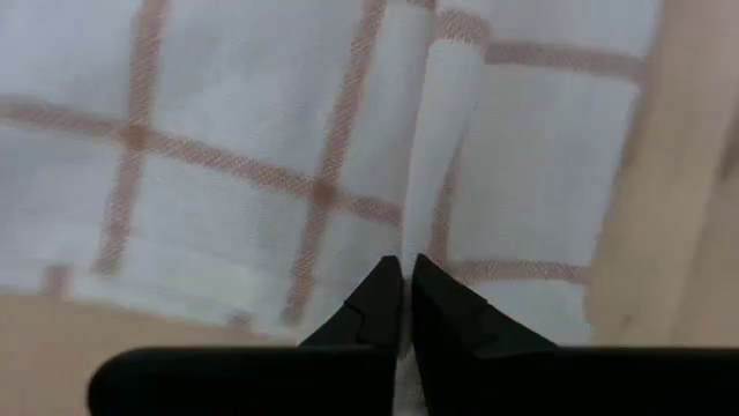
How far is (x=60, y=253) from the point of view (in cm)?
11.6

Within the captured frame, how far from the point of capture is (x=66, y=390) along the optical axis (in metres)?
0.126

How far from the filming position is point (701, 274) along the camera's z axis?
0.143 m

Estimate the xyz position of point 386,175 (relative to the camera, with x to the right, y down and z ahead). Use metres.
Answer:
(0.004, -0.012, 0.120)

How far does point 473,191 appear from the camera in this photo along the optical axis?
0.407 ft

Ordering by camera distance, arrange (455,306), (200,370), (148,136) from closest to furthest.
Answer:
(200,370), (455,306), (148,136)

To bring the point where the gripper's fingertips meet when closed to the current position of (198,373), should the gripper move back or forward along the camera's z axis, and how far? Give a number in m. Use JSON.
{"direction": "back", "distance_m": 0.075}

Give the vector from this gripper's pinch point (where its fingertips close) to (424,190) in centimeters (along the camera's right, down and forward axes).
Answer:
(0.6, -2.6, 1.0)

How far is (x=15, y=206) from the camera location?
0.111 m

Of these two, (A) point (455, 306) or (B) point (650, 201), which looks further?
(B) point (650, 201)

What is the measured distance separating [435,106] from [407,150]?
0.64 inches

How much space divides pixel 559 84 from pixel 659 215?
63 millimetres

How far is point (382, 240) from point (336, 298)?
25mm

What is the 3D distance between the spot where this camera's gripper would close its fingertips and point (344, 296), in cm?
2.6

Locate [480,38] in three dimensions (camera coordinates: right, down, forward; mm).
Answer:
(34, -54, 117)

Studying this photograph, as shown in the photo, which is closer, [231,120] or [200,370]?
[200,370]

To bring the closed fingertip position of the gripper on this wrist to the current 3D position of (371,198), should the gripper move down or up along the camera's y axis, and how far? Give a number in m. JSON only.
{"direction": "up", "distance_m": 0.023}

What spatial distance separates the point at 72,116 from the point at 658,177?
194mm

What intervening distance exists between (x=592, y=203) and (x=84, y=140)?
0.167 m

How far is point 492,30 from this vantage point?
0.119m

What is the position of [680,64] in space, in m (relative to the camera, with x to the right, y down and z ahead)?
(0.106, -0.051, 0.127)

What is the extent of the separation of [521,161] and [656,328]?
90 mm

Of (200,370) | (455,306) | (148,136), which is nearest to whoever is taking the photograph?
(200,370)

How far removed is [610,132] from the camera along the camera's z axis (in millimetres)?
128

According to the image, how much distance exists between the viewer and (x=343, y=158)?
4.64 inches

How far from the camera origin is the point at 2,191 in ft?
0.357

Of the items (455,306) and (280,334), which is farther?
(280,334)
